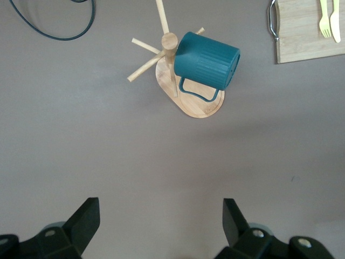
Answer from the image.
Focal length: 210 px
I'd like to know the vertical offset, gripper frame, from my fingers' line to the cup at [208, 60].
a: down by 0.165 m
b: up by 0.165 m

b

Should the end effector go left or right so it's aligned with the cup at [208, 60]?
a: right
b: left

a

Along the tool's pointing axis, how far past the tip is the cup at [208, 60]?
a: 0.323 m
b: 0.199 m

b

